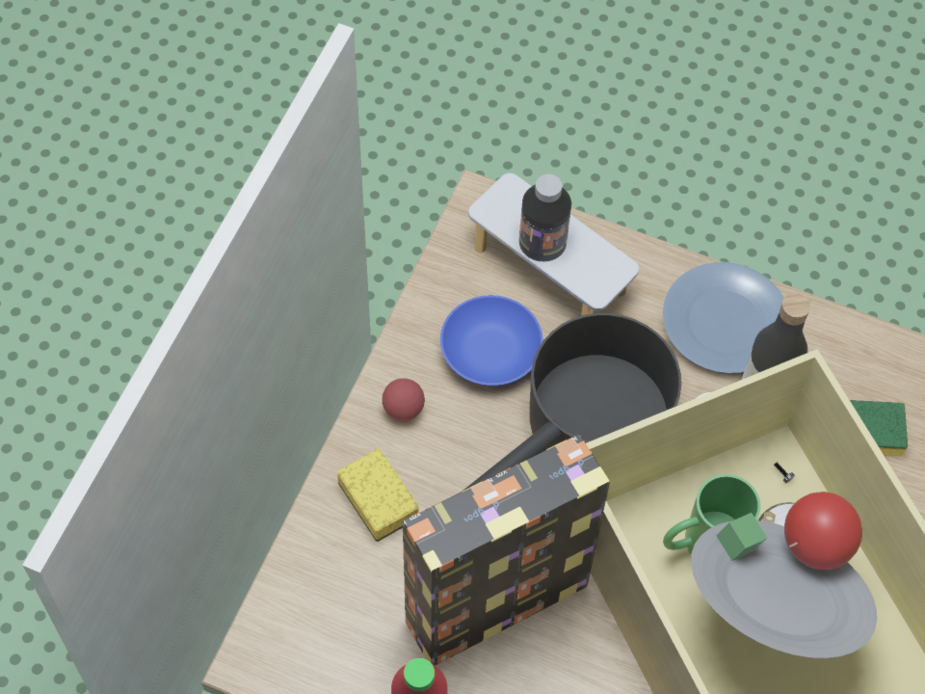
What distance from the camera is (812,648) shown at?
70.12 inches

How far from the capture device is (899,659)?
1952 mm

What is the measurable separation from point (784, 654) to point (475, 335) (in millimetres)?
521

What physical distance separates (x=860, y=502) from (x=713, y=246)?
1050mm

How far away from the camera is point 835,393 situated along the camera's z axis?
192.5cm

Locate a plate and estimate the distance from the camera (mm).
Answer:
(784,597), 1849 mm

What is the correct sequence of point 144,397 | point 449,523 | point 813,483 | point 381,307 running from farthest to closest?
1. point 381,307
2. point 813,483
3. point 144,397
4. point 449,523

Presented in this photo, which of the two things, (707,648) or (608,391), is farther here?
(608,391)

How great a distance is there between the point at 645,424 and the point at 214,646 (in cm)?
91.8

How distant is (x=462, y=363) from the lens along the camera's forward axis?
83.22 inches

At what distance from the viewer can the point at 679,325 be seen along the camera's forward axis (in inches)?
84.34

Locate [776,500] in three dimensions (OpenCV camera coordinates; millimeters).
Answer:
(359, 176, 2041)

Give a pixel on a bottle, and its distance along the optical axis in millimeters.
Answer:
(544, 220), 2039 millimeters

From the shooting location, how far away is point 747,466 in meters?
2.06

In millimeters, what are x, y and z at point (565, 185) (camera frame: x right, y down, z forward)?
(174, -273, 3016)

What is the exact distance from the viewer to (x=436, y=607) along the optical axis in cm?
178.6

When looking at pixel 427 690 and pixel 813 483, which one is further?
pixel 813 483

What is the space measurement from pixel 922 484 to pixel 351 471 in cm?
65.9

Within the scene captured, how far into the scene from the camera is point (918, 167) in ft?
10.00
